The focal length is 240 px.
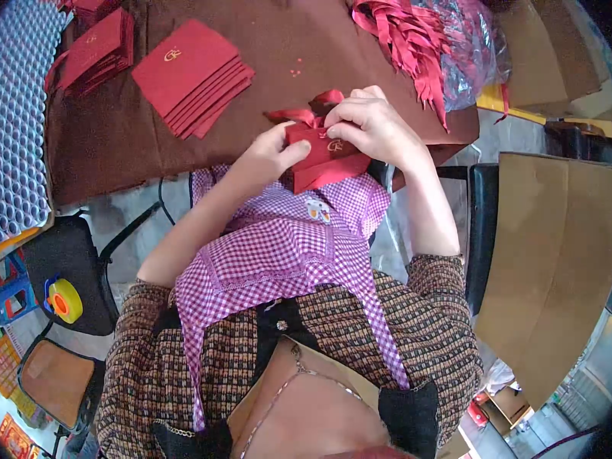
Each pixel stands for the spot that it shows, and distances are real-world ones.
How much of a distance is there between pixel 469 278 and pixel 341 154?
54.9cm

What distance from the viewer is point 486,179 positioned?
475 millimetres

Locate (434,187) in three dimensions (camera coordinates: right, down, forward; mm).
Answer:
(166, -54, 270)

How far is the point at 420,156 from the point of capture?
245 millimetres

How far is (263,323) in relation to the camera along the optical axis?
193mm

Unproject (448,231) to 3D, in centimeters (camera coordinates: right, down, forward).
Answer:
(20.8, 0.3, 29.9)

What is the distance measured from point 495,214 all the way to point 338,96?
536mm

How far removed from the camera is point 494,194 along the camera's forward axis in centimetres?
47.7

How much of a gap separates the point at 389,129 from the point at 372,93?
0.070 m

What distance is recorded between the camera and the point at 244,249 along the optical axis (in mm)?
250

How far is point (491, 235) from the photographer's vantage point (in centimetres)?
50.9

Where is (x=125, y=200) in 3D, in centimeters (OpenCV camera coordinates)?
(-75.9, -12.3, 77.4)

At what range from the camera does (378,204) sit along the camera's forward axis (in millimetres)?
432

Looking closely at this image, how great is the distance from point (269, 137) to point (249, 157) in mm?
37

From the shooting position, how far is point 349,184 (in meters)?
0.417

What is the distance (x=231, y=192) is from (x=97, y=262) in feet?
1.639

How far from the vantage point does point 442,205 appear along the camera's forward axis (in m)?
0.285
